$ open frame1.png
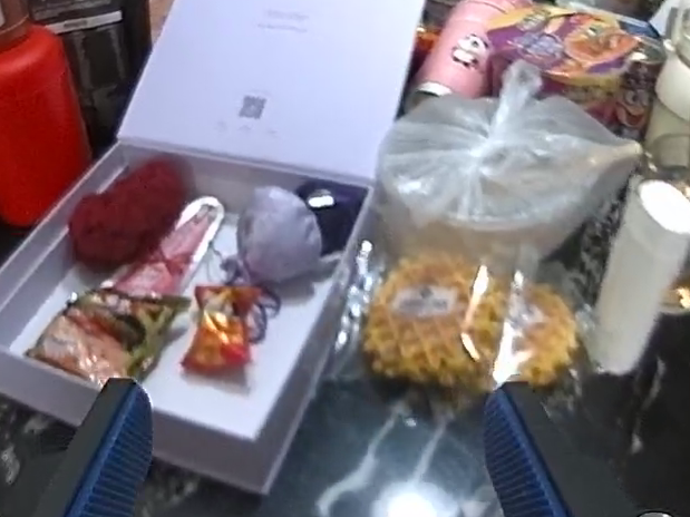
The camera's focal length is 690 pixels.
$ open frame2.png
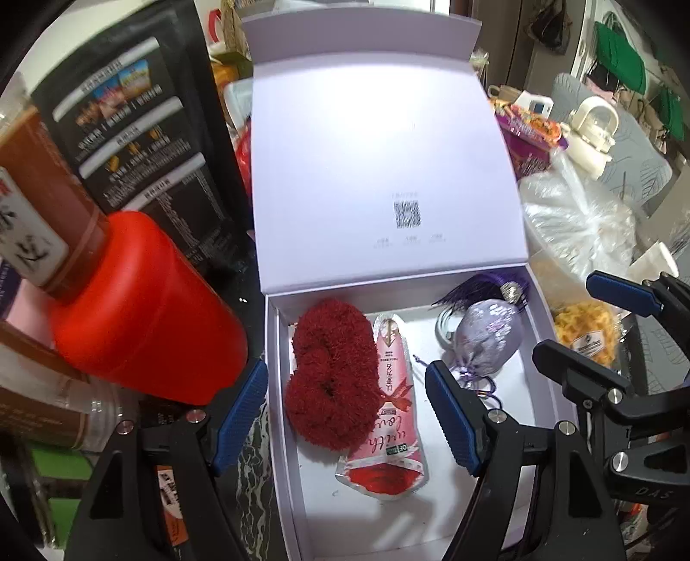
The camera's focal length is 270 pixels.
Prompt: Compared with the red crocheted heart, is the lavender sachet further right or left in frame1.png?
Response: right

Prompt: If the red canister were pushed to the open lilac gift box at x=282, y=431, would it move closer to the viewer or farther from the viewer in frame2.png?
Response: farther

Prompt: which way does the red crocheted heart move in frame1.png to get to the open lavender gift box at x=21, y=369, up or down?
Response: down

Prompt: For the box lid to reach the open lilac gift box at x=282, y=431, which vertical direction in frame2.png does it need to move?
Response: down

